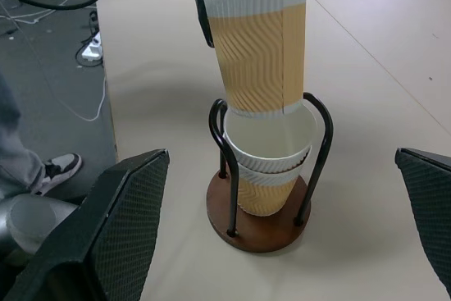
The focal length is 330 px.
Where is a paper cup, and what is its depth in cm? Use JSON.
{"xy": [257, 14], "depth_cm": 17.4}
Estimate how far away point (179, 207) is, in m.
0.313
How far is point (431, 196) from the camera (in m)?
0.085
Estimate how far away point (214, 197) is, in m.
0.317
